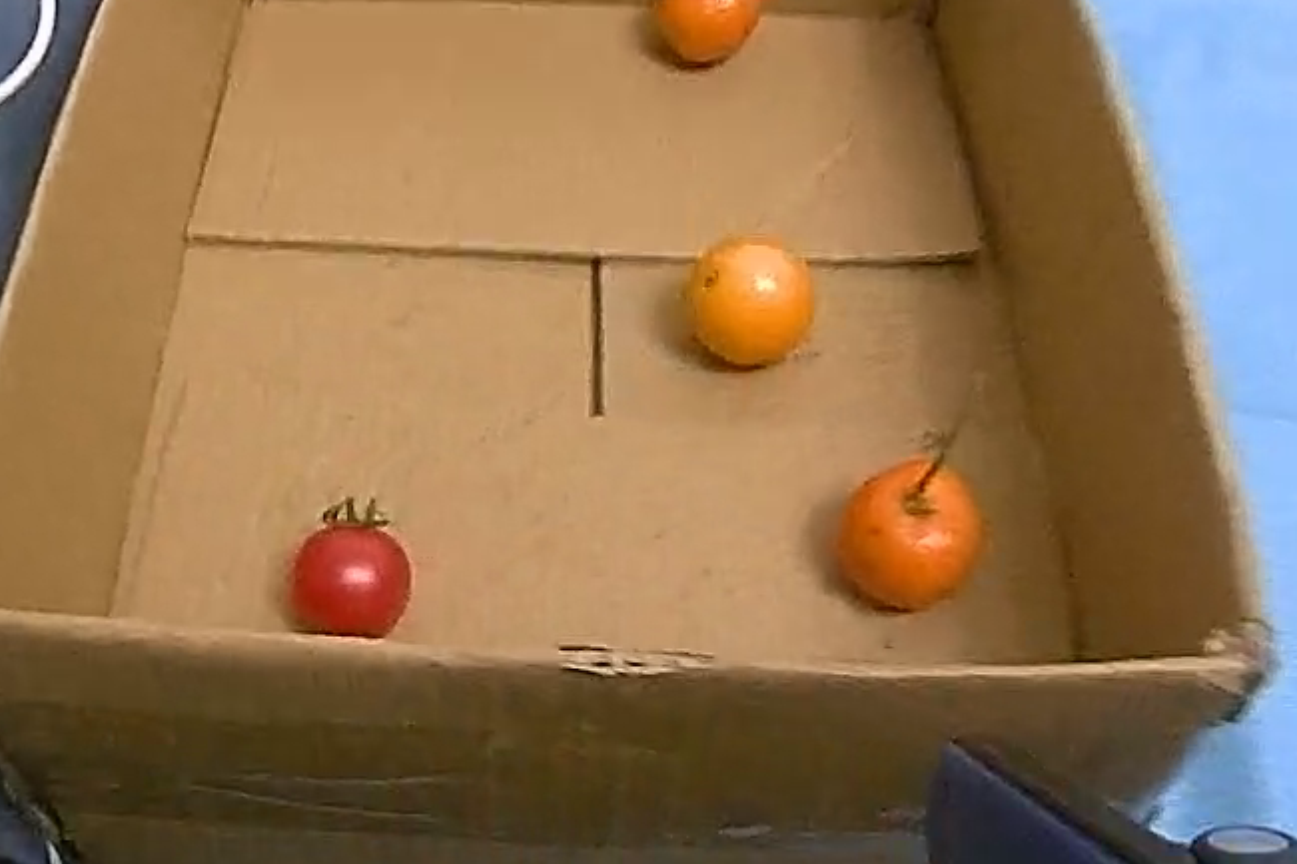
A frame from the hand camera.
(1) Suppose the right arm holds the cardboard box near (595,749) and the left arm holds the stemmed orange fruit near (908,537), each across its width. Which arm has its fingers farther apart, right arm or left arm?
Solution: right arm
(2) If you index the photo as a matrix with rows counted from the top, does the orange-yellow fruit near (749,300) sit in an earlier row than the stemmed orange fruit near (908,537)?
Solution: yes
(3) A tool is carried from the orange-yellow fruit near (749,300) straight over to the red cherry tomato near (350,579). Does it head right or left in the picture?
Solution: left
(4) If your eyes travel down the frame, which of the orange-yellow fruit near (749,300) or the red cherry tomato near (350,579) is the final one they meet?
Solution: the red cherry tomato
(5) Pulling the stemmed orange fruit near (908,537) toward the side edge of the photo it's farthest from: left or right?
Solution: left
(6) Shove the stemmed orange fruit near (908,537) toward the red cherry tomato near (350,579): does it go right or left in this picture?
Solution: left
